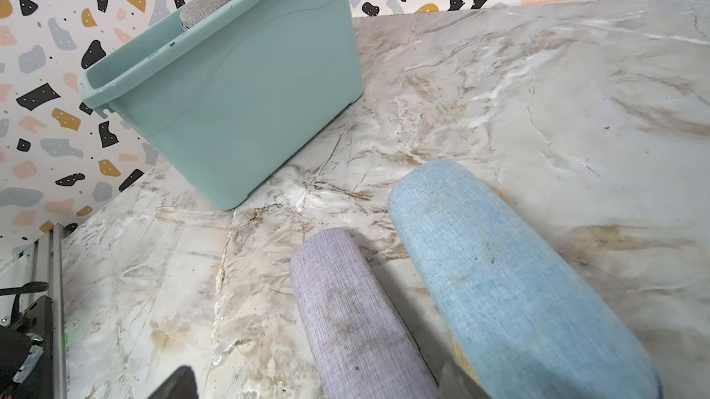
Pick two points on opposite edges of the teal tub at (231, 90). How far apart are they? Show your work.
Actual size ≈ 16.5 cm
Edges: (209, 16), (296, 150)
Size in pixels = √((296 - 209)² + (150 - 16)²) = 160 px
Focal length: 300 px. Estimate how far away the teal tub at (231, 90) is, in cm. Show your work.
Distance = focal length × actual size / size in pixels = 300 × 16.5 / 160 = 30.9 cm
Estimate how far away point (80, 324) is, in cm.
35.0
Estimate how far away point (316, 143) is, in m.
0.397
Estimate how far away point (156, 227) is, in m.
0.419
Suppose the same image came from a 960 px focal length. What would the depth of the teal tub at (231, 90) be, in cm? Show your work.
Distance = focal length × actual size / size in pixels = 960 × 16.5 / 160 = 99.0 cm
